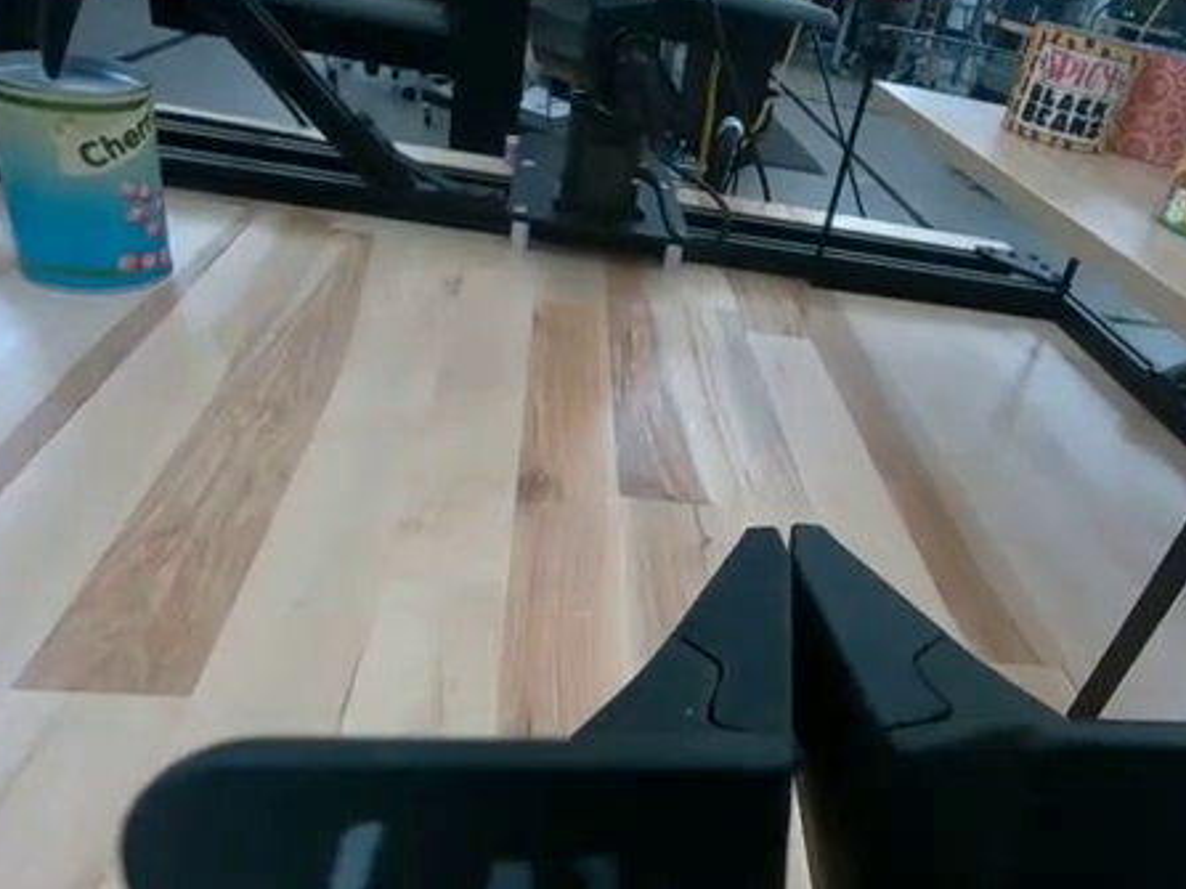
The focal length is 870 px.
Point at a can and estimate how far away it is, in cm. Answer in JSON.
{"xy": [75, 141], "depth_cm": 38.4}
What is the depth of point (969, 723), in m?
0.060
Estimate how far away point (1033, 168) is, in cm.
41.2
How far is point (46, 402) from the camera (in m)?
0.348
